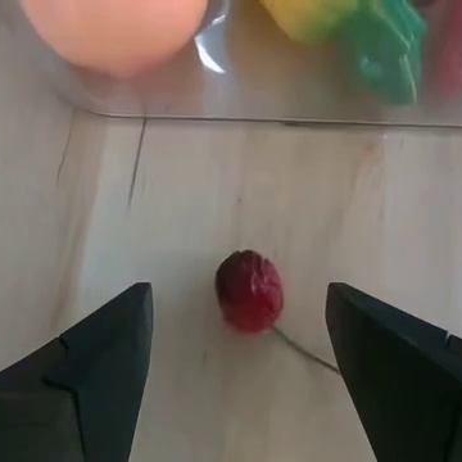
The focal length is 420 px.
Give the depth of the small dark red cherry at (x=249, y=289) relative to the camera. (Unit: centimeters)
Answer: Approximately 10.5 cm.
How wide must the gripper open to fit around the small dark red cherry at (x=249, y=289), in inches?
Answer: Best guess: 0.7 in.
